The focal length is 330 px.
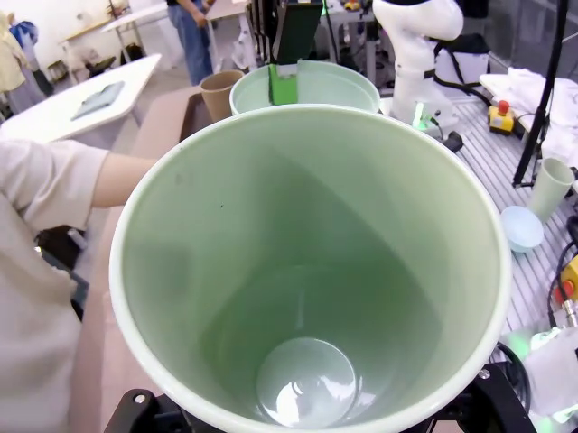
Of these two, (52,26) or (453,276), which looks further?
(52,26)

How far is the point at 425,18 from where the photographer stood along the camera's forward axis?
0.619 metres

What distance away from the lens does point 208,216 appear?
11.5cm

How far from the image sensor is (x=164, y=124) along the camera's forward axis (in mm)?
816

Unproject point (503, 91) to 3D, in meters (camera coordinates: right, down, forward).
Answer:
(0.732, -0.445, 0.888)

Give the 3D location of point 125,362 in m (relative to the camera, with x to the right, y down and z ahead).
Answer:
(-0.240, 0.206, 0.409)

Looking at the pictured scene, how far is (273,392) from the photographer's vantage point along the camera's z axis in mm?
159

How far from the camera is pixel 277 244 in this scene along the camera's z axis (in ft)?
0.470

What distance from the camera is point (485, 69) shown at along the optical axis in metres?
1.861

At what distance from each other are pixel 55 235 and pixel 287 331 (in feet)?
6.171

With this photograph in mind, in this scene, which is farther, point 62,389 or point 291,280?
point 62,389

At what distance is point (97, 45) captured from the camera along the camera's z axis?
9.842ft

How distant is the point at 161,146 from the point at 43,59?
4.608 meters

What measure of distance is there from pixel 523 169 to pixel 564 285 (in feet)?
0.873

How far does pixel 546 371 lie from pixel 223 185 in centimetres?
55.6

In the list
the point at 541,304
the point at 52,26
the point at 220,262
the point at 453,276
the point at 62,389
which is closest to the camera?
the point at 453,276

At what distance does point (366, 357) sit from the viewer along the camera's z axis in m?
0.152

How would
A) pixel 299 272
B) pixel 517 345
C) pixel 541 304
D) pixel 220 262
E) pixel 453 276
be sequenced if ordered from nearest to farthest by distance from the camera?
pixel 453 276 < pixel 220 262 < pixel 299 272 < pixel 517 345 < pixel 541 304

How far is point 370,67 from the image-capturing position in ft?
7.193

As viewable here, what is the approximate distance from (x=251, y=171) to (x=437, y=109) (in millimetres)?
909

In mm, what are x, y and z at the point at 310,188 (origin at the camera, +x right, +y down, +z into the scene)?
(8, -13, 129)

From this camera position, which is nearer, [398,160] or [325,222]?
[398,160]

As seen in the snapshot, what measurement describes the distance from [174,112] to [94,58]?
11.108 feet
